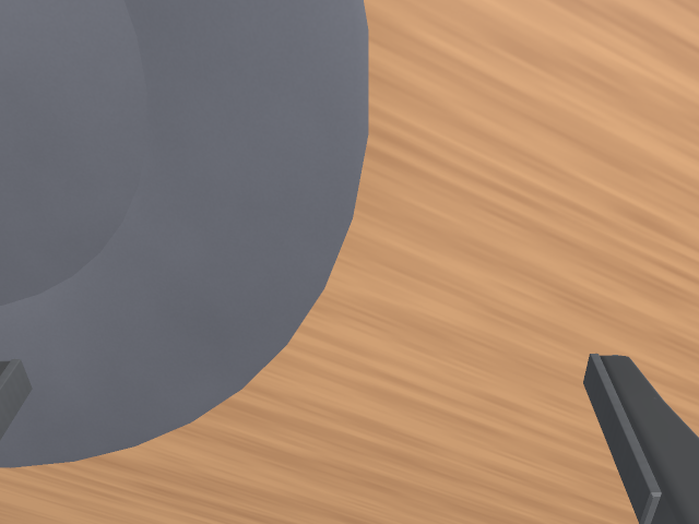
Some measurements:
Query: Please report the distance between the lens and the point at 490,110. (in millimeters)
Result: 165
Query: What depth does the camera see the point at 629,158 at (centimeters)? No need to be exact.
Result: 17
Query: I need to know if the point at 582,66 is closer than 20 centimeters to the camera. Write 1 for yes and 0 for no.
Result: 1
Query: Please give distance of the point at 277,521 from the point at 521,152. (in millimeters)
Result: 177
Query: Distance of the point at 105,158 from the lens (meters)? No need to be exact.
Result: 0.18
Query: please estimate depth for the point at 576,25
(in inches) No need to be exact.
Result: 6
